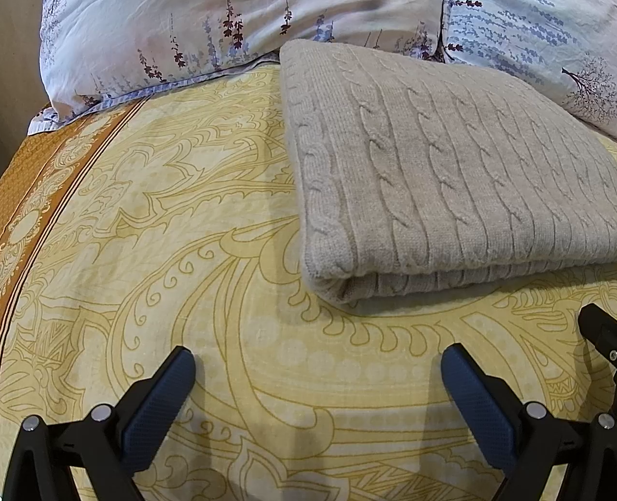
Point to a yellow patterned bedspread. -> [205, 262]
